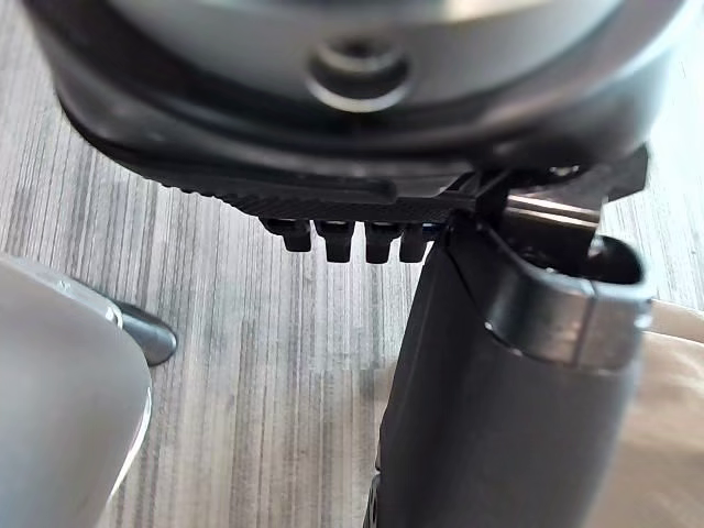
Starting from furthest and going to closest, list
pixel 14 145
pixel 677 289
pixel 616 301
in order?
pixel 677 289, pixel 14 145, pixel 616 301

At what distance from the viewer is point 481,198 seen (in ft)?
0.207

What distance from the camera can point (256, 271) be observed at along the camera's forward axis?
22.43 inches

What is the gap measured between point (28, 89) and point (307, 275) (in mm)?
508

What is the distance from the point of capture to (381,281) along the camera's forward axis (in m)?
0.640

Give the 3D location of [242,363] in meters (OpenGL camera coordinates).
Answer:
(-0.206, -0.134, -0.551)

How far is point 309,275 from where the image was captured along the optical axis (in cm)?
59.8

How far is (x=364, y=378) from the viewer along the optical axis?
0.614 metres

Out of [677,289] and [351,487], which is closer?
[351,487]

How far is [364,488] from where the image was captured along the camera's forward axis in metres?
0.598

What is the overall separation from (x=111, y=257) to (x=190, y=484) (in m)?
0.371

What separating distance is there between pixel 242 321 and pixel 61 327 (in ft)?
1.346

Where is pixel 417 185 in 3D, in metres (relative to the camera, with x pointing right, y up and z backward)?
(0.010, 0.018, -0.062)

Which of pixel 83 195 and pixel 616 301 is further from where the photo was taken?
pixel 83 195

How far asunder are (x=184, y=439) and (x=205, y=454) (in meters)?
0.041

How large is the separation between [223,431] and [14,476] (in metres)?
0.416

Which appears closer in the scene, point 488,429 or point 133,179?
point 488,429

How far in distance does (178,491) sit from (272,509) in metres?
0.149

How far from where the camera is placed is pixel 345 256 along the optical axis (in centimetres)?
14.4

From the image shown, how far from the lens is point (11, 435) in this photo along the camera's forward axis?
0.124 meters

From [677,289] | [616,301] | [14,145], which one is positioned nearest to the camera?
[616,301]

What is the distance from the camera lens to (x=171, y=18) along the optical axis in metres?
0.043

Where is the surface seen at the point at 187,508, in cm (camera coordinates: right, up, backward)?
(-27.5, -34.7, -50.9)
